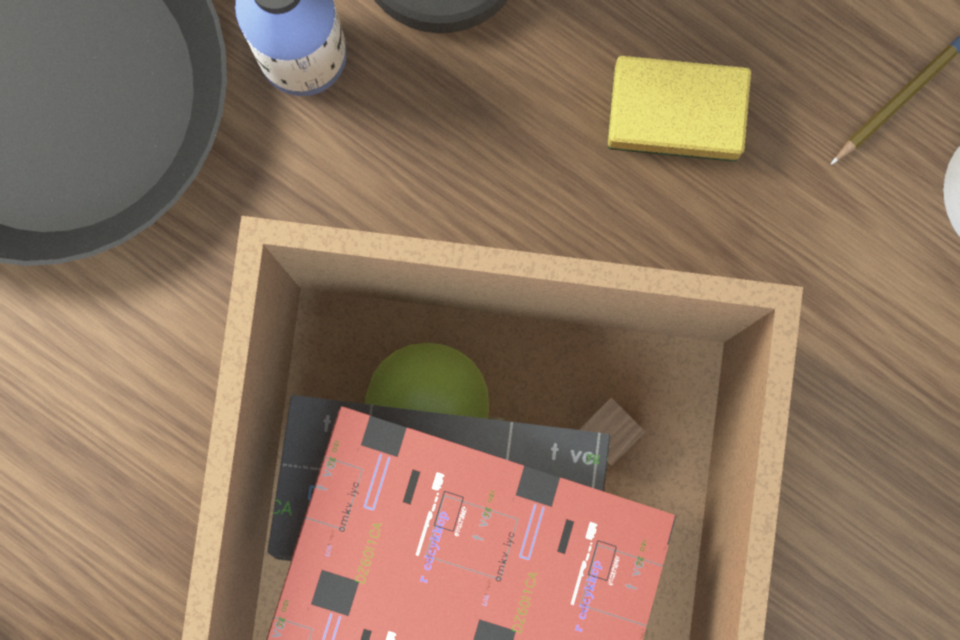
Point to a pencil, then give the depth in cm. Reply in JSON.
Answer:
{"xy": [900, 98], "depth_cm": 125.0}

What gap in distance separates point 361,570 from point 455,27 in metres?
0.379

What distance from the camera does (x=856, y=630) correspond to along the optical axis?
122.6 centimetres

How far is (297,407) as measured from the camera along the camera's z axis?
3.670 feet

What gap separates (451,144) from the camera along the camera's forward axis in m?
1.255

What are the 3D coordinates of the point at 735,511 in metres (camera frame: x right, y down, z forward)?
(0.142, 0.107, 1.079)

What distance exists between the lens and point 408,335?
124.0cm

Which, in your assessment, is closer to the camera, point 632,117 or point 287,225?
point 287,225

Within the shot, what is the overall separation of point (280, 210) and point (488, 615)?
0.326 m

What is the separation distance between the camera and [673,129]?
1223mm

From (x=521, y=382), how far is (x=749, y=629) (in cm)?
28.3

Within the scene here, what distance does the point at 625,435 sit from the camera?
47.41 inches

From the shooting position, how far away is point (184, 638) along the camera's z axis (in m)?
1.008

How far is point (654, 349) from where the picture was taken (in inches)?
48.80

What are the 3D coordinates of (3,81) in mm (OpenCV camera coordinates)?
(-309, -155, 1255)

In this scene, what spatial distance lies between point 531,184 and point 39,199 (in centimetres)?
31.7

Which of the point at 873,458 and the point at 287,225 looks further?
the point at 873,458
